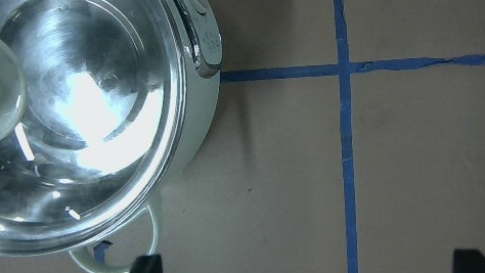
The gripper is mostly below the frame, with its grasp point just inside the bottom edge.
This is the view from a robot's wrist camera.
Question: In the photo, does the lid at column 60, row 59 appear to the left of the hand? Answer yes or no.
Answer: yes

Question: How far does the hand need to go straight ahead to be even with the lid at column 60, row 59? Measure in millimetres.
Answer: 239 millimetres

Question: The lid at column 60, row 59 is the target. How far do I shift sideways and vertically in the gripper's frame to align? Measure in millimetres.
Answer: left: 184 millimetres, up: 57 millimetres

